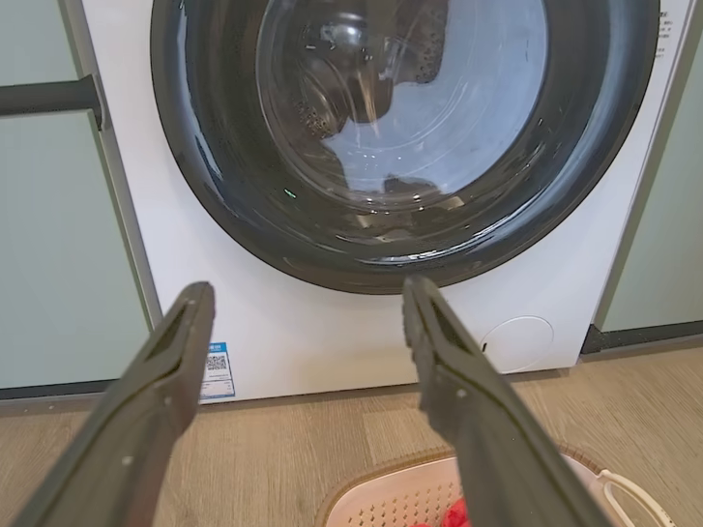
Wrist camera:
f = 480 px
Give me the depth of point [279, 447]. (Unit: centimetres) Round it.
68 centimetres.
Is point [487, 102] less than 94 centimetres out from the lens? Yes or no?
Yes.
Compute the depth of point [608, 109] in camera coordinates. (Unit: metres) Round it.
0.49 metres.
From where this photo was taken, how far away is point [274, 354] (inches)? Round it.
26 inches.
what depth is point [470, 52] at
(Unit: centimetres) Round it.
48 centimetres.
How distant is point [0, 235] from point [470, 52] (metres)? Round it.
0.56 metres.
